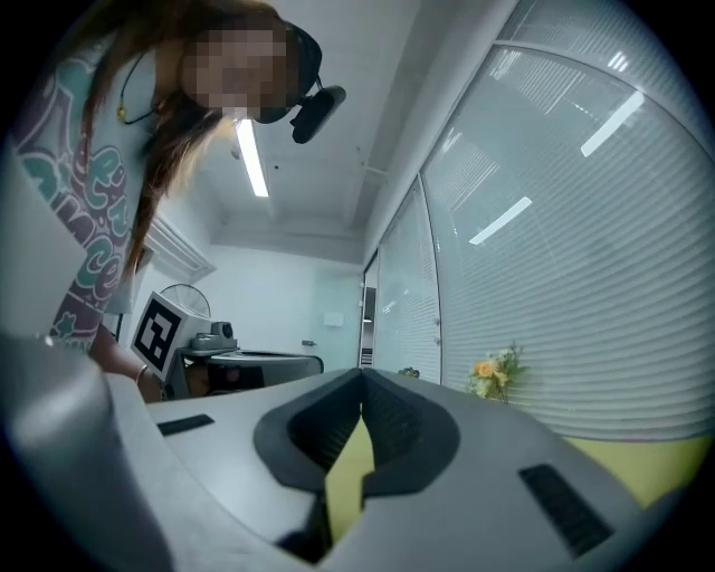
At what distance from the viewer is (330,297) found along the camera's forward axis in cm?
274.2

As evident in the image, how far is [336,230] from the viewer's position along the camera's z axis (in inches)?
128.69

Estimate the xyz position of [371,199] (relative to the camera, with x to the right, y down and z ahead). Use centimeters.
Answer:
(16.9, -155.8, 282.1)

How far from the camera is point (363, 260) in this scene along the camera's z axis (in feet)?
10.083

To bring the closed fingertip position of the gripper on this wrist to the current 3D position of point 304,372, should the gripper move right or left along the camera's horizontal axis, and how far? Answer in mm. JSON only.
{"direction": "left", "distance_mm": 40}

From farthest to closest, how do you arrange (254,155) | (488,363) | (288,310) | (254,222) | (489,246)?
(254,222), (288,310), (254,155), (489,246), (488,363)

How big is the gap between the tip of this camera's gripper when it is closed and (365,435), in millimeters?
429

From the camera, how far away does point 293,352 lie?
7.581 ft

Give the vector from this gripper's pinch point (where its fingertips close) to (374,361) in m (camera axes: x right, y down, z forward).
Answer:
(0.140, 0.737, 1.561)

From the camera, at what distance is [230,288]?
7.839ft

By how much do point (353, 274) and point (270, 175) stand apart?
7.310ft

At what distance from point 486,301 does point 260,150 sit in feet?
8.020

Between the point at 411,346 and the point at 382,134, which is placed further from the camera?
the point at 382,134

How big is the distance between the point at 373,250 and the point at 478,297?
195.4cm

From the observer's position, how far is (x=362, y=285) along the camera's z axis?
9.687ft

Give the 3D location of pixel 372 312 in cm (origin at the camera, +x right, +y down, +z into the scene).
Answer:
(17.8, 44.5, 280.8)

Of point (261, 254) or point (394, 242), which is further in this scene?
point (261, 254)

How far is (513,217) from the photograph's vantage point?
0.435 m

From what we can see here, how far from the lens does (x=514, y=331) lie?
0.404 metres

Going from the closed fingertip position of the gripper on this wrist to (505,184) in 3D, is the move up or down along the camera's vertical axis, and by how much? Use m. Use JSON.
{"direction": "up", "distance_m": 0.430}

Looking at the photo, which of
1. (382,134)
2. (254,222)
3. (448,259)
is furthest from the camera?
(254,222)

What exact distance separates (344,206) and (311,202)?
634mm

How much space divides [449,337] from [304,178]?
2952 mm

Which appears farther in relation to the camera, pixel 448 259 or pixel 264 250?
pixel 264 250

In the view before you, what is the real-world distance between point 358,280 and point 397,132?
236.4cm

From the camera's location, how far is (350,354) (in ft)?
8.176

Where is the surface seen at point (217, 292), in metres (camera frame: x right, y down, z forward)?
(-2.427, 0.103, 2.308)
